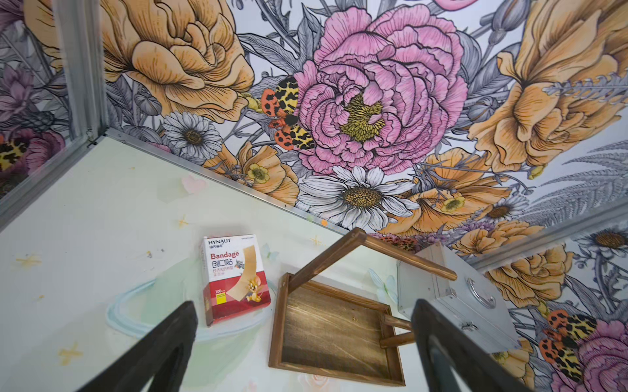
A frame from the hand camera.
viewer distance to the surface at x=354, y=189: 59.5 centimetres.
viewer distance to the surface at x=148, y=113: 46.7 centimetres.
viewer distance to the surface at x=388, y=146: 49.5 centimetres.
viewer distance to the surface at x=467, y=298: 54.7 centimetres.
viewer distance to the surface at x=419, y=180: 56.3 centimetres.
